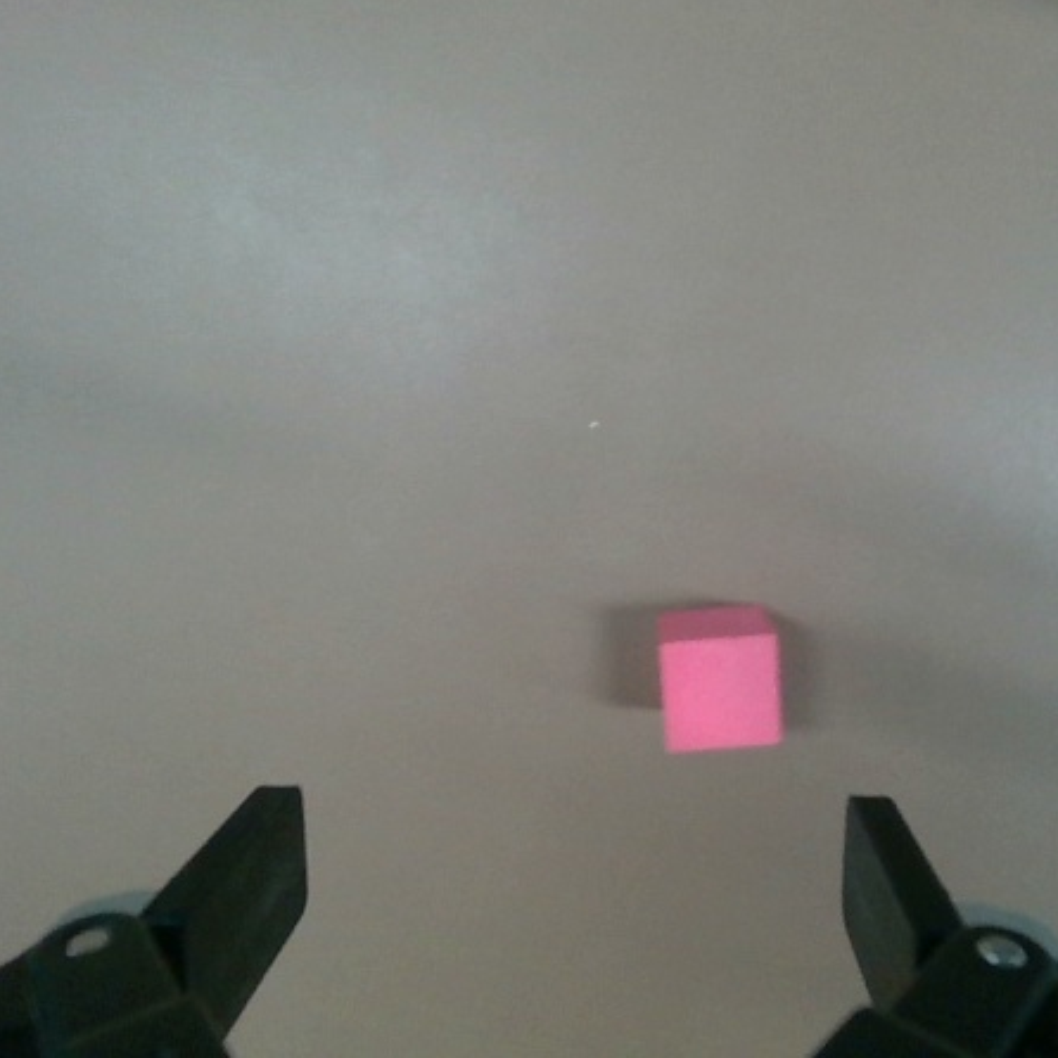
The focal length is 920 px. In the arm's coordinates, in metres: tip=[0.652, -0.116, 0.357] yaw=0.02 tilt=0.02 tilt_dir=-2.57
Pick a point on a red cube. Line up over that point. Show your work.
Red cube: pixel (717, 686)
Spot straight below the gripper: (625, 546)
Error right in the image ≈ 0.048 m
Error up in the image ≈ -0.065 m
Image right, in the arm's axes = (cos(yaw), sin(yaw)) = (cos(0.02), sin(0.02)) = (1.000, 0.020)
Image up, in the arm's axes = (-sin(yaw), cos(yaw)) = (-0.020, 1.000)
Move = error right × image right + error up × image up = 0.048 × (1.000, 0.020) + (-0.065) × (-0.020, 1.000) = (0.049, -0.064) m
Target = tip + move = (0.652, -0.116) + (0.049, -0.064) = (0.701, -0.180) m
Distance to move = √(0.049² + (-0.064)²) = 0.081 m
Lined up before moving (within 0.02 m)? 0.081 ≥ 0.02, so no
